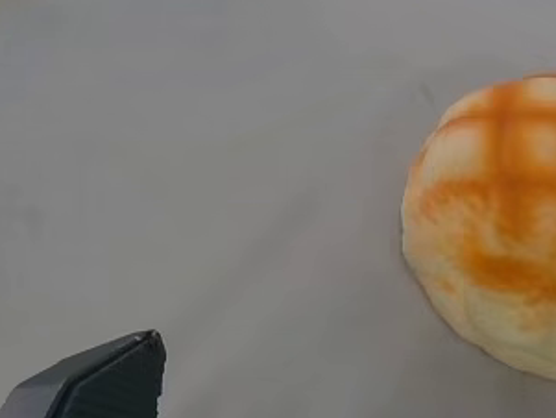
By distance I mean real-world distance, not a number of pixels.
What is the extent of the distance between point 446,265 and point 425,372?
0.025 meters

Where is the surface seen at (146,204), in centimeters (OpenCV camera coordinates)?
(-3.3, -0.1, 19.2)

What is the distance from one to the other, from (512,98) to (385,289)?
0.184 ft

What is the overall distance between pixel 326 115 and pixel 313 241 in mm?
47

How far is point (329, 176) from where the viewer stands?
20.2 cm

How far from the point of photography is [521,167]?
0.536 ft

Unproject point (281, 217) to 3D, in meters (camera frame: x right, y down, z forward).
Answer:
(0.001, 0.002, 0.192)

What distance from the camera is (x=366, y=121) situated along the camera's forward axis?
0.714ft

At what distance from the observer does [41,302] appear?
0.565 ft

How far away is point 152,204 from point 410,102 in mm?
86

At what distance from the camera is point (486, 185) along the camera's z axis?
0.163 m

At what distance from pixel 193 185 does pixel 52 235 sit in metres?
0.038

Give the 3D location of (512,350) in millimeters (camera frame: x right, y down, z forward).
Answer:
(54, 33, 163)

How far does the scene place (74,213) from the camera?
0.620 feet

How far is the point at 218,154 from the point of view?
205 millimetres

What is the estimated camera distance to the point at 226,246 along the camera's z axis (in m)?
0.185

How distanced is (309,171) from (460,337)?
63mm

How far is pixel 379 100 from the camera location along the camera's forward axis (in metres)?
0.224
